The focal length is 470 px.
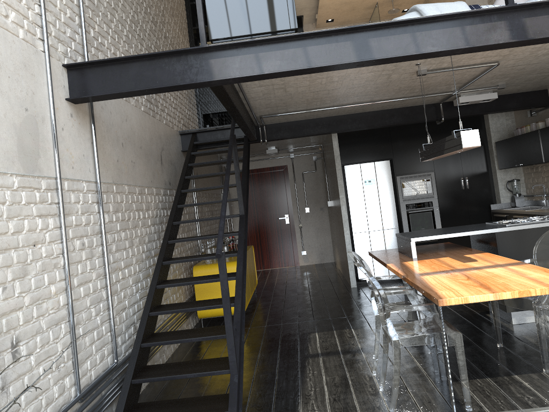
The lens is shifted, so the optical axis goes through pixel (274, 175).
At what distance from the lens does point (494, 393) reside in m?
3.12

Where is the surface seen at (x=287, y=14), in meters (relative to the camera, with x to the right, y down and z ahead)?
(0.09, -1.09, 3.21)

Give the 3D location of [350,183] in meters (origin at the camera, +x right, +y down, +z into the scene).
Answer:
(1.20, 0.13, 7.44)

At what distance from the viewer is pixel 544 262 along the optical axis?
3920 millimetres

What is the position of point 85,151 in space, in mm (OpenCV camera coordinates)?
(-1340, -167, 3364)

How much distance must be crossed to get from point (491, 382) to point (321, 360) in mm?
1404

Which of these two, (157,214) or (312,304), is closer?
(157,214)

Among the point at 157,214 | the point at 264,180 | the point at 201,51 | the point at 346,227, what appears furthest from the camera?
the point at 264,180

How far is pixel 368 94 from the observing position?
523 cm

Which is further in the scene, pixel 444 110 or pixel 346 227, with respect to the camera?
pixel 346 227

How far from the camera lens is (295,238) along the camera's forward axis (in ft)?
34.0

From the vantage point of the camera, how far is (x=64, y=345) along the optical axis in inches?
109

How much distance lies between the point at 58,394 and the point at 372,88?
3.86m

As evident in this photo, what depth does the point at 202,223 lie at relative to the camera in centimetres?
725

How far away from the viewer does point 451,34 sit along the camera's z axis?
313 centimetres

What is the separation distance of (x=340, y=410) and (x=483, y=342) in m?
1.69

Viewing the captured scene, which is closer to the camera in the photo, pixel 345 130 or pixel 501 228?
pixel 501 228

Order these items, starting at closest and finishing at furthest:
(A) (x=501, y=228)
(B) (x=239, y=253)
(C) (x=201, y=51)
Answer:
(C) (x=201, y=51) → (B) (x=239, y=253) → (A) (x=501, y=228)

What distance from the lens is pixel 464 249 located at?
473 centimetres

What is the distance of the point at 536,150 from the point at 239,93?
156 inches

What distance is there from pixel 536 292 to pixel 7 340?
9.35 feet

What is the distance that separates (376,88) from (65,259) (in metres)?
3.45

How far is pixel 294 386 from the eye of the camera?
3640 millimetres
